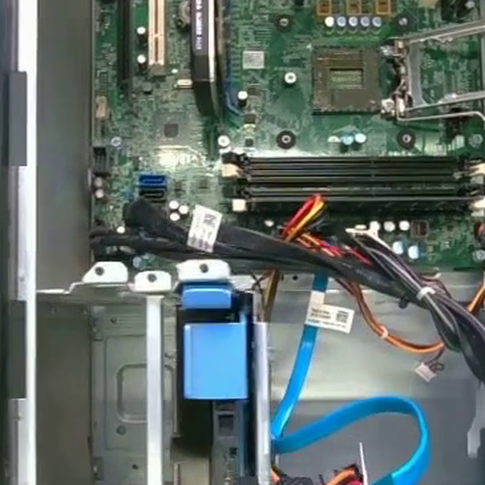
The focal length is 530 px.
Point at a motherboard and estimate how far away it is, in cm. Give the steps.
Location: (255, 93)
Endpoints: (94, 117), (483, 122)
Size in pixels = √((483 - 94)² + (122 - 117)²) = 389 px
Real size ≈ 24.1 cm
Depth = focal length × real size / size in pixels = 530 × 24.1 / 389 = 32.8 cm
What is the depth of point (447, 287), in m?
0.33
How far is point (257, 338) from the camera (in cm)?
19.2
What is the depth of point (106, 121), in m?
0.33
